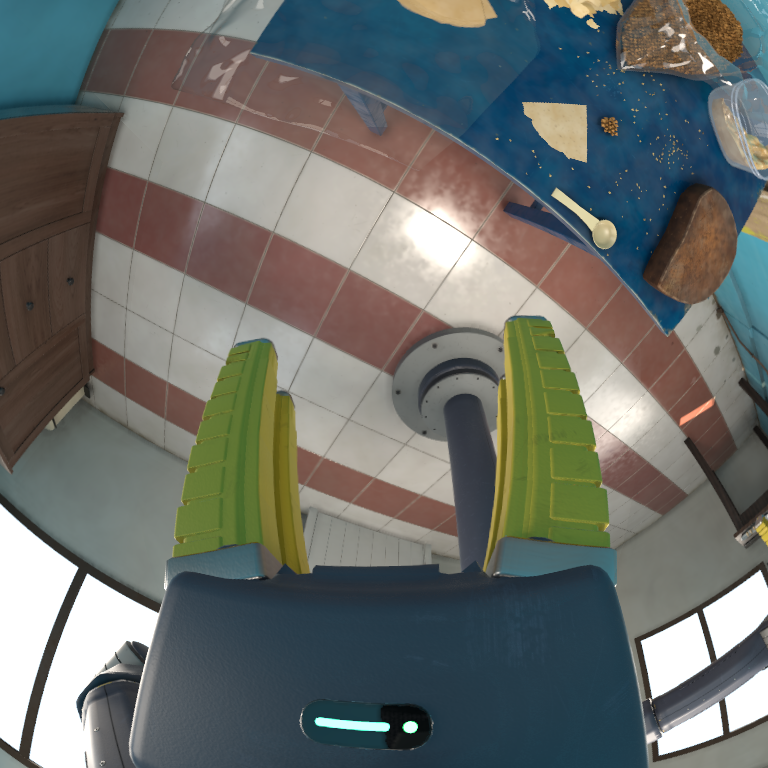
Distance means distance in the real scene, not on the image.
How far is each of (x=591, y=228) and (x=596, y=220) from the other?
11 mm

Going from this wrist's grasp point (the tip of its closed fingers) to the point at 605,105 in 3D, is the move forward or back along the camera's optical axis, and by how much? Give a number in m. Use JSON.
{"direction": "forward", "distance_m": 0.039}

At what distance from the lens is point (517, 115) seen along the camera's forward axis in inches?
8.37

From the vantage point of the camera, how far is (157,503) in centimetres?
144.6

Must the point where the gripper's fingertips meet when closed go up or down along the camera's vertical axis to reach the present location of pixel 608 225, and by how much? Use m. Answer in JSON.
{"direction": "up", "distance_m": 0.160}

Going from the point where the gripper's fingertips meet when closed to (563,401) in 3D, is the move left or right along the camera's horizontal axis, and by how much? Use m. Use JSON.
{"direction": "right", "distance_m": 0.048}

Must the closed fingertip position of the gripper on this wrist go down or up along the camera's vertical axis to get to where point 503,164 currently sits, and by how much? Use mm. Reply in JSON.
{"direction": "up", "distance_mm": 198}

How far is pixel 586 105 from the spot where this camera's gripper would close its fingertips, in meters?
0.33

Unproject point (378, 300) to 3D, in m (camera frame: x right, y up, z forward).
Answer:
(-0.019, 0.290, 1.113)

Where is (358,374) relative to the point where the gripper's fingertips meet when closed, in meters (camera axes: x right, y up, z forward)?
(-0.104, 0.031, 1.151)

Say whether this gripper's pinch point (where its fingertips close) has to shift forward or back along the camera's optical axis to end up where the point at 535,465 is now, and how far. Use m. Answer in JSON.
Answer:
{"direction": "back", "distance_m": 0.078}

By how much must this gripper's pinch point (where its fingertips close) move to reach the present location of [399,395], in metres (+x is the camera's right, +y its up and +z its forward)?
(0.058, -0.052, 1.143)

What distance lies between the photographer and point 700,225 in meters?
0.21

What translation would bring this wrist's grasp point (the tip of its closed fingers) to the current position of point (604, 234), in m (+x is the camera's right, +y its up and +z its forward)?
(0.231, 0.152, 0.121)

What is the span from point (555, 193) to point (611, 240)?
0.08 m

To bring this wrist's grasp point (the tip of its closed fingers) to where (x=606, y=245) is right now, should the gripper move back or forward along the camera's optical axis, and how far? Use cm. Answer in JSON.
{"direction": "forward", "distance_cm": 12.4}

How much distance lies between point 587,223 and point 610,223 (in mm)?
31

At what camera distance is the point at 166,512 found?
1.45m

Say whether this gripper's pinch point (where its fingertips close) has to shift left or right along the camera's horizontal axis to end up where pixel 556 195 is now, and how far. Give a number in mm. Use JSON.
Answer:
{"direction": "right", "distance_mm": 165}

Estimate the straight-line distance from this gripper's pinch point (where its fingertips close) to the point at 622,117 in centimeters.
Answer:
35.9
